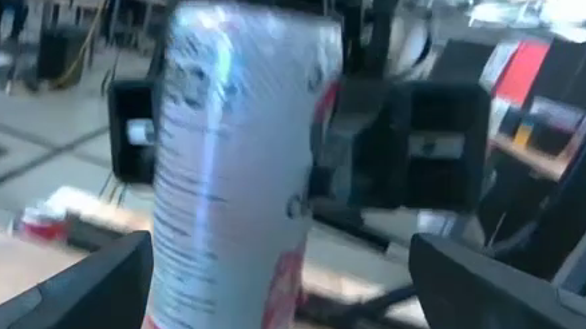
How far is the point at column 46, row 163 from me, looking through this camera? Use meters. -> 2.586
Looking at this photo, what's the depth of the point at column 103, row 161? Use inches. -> 114.6
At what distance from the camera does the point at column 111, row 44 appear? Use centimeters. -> 507.7
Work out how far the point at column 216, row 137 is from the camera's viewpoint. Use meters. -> 0.132
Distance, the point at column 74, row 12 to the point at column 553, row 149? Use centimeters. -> 464.9
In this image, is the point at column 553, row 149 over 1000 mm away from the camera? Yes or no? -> yes
